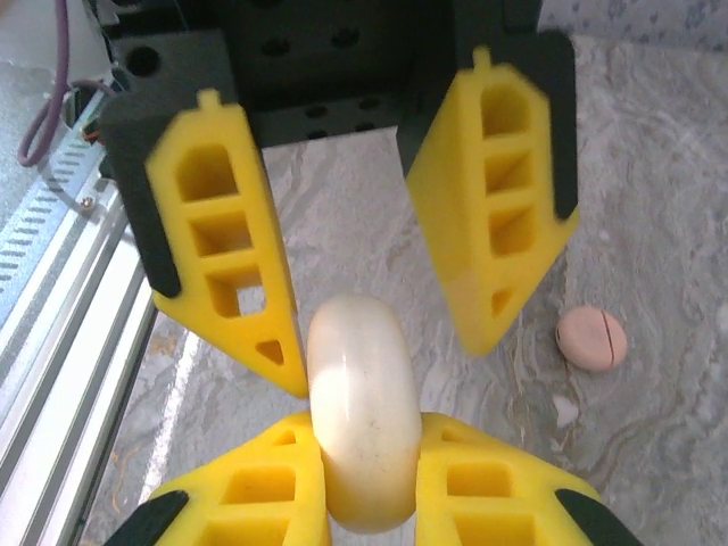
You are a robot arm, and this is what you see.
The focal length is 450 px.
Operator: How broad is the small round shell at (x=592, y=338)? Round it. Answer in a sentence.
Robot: In reality, the small round shell at (x=592, y=338) is 5 centimeters wide.
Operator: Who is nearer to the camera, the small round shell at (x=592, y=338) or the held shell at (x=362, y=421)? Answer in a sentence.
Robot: For the small round shell at (x=592, y=338) versus the held shell at (x=362, y=421), closer to the camera is the held shell.
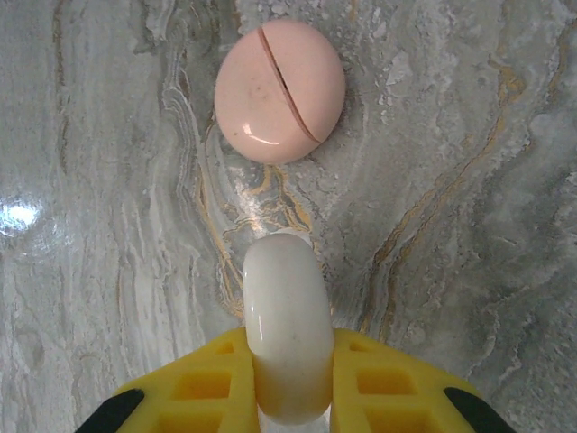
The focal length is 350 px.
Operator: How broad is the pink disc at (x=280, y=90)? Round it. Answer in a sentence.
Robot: In reality, the pink disc at (x=280, y=90) is 5 centimeters wide.
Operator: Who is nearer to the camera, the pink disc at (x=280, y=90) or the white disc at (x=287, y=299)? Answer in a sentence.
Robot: For the pink disc at (x=280, y=90) versus the white disc at (x=287, y=299), closer to the camera is the white disc.
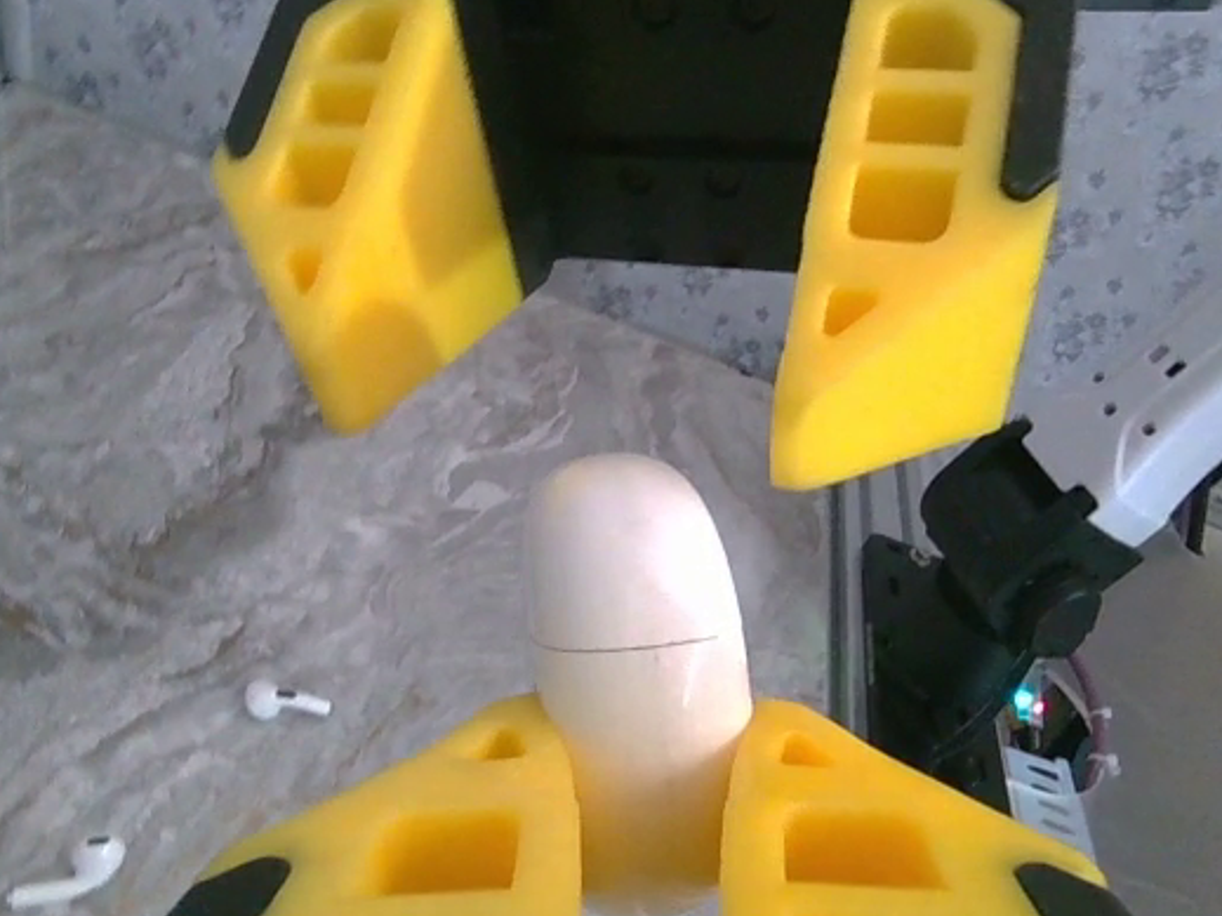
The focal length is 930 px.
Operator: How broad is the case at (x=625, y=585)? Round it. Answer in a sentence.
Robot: In reality, the case at (x=625, y=585) is 2 centimeters wide.
